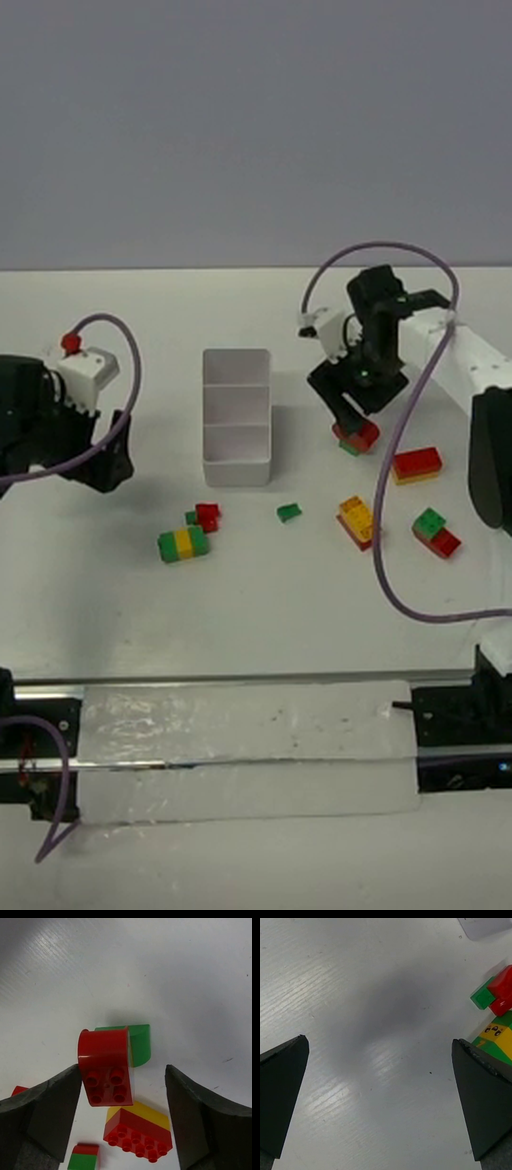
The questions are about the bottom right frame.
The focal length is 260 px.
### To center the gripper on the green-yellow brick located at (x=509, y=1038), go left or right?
right

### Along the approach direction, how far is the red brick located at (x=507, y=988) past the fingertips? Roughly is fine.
approx. 0.09 metres

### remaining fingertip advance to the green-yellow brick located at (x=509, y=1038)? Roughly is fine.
approx. 0.05 metres

